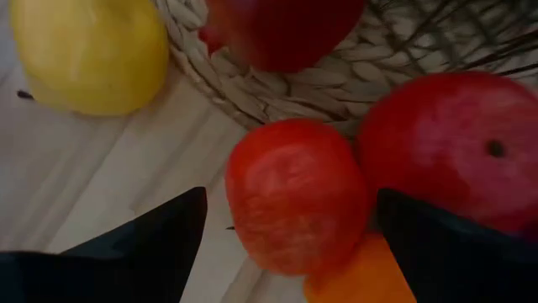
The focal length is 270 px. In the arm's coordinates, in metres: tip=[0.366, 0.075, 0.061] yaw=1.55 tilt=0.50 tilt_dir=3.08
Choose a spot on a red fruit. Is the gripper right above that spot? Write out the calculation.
Red fruit: pixel (293, 194)
Going straight down, the gripper lands at: (295, 201)
Gap right in the image ≈ -0.001 m
Gap up in the image ≈ 0.003 m
Image right, in the arm's axes = (cos(yaw), sin(yaw)) = (cos(1.55), sin(1.55)) = (0.021, 1.000)
Image up, in the arm's axes = (-sin(yaw), cos(yaw)) = (-1.000, 0.021)
Move = gap right × image right + gap up × image up = -0.001 × (0.021, 1.000) + 0.003 × (-1.000, 0.021) = (-0.003, -0.001) m
Goal = tip + move = (0.366, 0.075) + (-0.003, -0.001) = (0.363, 0.074) m
Distance to move = √((-0.003)² + (-0.001)²) = 0.003 m
Lined up (within 0.02 m)? 0.003 < 0.02, so yes
